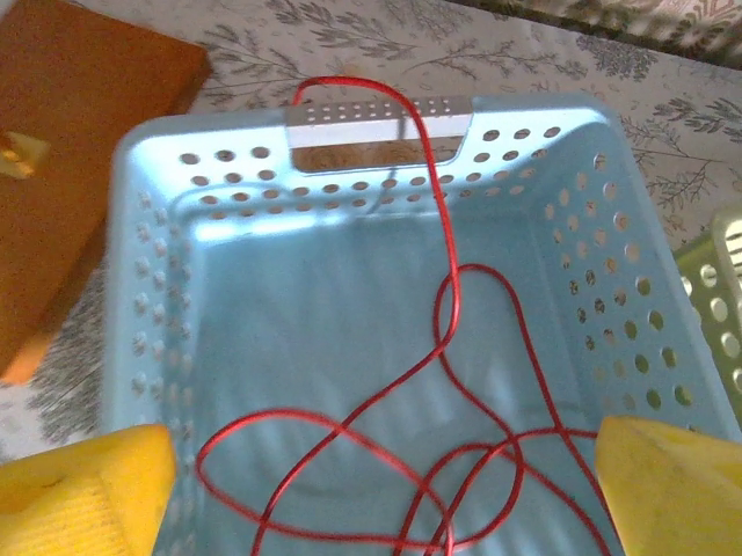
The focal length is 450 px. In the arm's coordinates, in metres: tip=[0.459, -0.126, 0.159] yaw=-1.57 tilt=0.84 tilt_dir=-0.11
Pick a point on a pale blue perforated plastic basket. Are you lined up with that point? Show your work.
Pale blue perforated plastic basket: pixel (336, 272)
Going straight down, the gripper lands at: (350, 452)
Gap right in the picture: about -0.008 m
Gap up in the picture: about 0.092 m
Picture right, in the arm's axes = (cos(yaw), sin(yaw)) = (cos(-1.57), sin(-1.57)) = (0.001, -1.000)
Picture up, in the arm's axes = (-sin(yaw), cos(yaw)) = (1.000, 0.001)
Move = gap right * picture right + gap up * picture up = -0.008 * (0.001, -1.000) + 0.092 * (1.000, 0.001) = (0.092, 0.008) m
New position = tip + move = (0.459, -0.126) + (0.092, 0.008) = (0.551, -0.118) m
Distance to move = sqrt(0.092^2 + 0.008^2) = 0.092 m
Lined up (within 0.02 m)? 0.092 >= 0.02, so no
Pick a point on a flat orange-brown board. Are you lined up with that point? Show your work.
Flat orange-brown board: pixel (81, 152)
Going straight down, the gripper lands at: (350, 452)
Gap right in the picture: about -0.149 m
Gap up in the picture: about 0.153 m
Picture right, in the arm's axes = (cos(yaw), sin(yaw)) = (cos(-1.57), sin(-1.57)) = (0.001, -1.000)
Picture up, in the arm's axes = (-sin(yaw), cos(yaw)) = (1.000, 0.001)
Move = gap right * picture right + gap up * picture up = -0.149 * (0.001, -1.000) + 0.153 * (1.000, 0.001) = (0.153, 0.149) m
New position = tip + move = (0.459, -0.126) + (0.153, 0.149) = (0.612, 0.023) m
Distance to move = sqrt(0.153^2 + 0.149^2) = 0.214 m
Lined up (within 0.02 m)? 0.214 >= 0.02, so no
